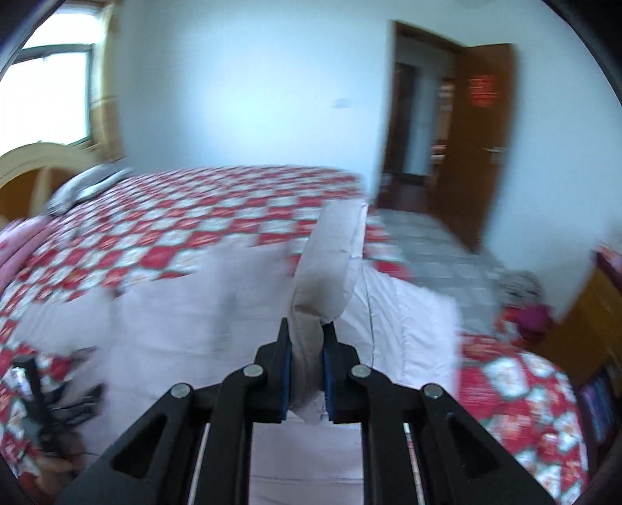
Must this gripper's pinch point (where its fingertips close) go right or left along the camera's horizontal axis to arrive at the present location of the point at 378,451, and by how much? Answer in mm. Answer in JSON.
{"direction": "right", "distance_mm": 17}

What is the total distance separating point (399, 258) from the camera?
0.55m

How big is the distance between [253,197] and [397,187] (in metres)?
3.10

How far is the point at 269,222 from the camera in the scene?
0.67m

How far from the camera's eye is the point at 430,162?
340.4cm

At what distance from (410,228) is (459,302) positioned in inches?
40.49

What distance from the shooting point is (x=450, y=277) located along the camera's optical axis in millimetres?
1465

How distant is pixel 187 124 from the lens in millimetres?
1772

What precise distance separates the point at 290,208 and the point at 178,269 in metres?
0.42

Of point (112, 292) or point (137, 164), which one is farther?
point (137, 164)

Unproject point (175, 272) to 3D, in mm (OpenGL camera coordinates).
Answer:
(-278, -17, -461)

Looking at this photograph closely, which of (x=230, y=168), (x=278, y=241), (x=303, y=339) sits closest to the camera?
(x=303, y=339)

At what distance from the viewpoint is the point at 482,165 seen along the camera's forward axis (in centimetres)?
148.5

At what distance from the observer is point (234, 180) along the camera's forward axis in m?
1.06

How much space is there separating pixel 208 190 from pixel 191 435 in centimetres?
104.3

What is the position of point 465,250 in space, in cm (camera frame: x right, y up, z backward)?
(146.0, 13.0, -179.8)

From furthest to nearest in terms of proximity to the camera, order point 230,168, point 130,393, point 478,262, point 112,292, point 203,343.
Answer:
1. point 478,262
2. point 230,168
3. point 112,292
4. point 203,343
5. point 130,393

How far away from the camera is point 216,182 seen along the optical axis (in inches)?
41.22

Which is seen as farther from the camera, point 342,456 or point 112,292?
point 112,292

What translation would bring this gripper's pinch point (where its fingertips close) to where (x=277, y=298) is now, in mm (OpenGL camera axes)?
(-46, -19, -264)

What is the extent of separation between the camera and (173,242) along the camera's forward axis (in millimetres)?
559

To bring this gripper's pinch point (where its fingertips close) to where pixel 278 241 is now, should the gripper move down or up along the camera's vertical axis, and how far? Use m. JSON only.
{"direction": "up", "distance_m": 0.094}

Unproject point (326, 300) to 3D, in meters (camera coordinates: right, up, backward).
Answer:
(0.010, -0.016, -0.107)

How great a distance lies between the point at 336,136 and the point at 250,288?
2.00 metres

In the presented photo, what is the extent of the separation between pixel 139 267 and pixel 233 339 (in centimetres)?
33.5

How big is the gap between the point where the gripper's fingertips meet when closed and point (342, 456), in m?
0.17
